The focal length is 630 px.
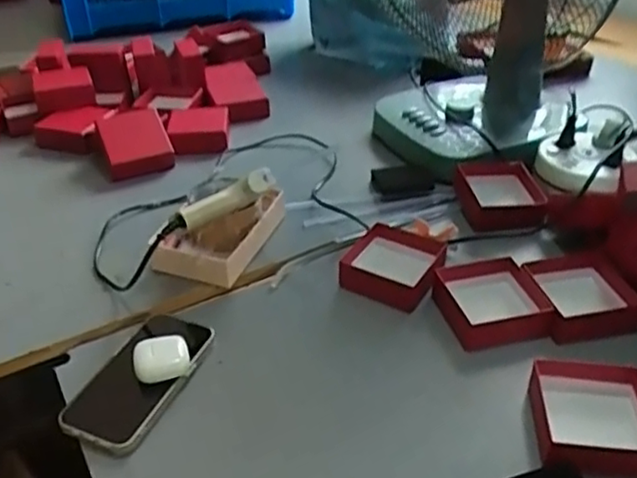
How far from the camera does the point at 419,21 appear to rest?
1.053 m

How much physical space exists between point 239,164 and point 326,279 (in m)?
0.335

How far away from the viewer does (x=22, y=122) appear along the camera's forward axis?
1014mm

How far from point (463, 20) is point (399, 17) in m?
0.199

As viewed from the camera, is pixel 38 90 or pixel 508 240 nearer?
pixel 508 240

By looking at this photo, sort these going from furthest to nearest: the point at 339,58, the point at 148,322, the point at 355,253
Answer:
the point at 339,58 > the point at 355,253 > the point at 148,322

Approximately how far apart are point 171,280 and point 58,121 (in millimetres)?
487

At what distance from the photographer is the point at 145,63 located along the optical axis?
112.4 centimetres

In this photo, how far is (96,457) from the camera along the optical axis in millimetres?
517

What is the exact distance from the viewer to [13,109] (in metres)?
1.152

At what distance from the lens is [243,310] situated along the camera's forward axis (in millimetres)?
674

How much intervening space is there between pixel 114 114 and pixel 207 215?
421mm

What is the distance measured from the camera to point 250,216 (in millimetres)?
737

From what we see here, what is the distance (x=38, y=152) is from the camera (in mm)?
1012

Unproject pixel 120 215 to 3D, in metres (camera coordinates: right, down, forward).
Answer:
(-0.255, -0.031, 0.818)

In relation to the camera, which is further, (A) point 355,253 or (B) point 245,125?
(B) point 245,125

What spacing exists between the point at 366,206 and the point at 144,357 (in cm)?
37.6

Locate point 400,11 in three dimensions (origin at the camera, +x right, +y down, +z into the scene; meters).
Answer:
(0.130, -0.361, 1.006)

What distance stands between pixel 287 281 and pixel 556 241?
34.1 centimetres

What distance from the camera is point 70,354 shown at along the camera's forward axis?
622 millimetres

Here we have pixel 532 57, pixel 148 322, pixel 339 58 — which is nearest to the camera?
pixel 148 322

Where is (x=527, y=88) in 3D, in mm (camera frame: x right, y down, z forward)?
(300, -217, 911)

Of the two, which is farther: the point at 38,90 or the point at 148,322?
the point at 38,90
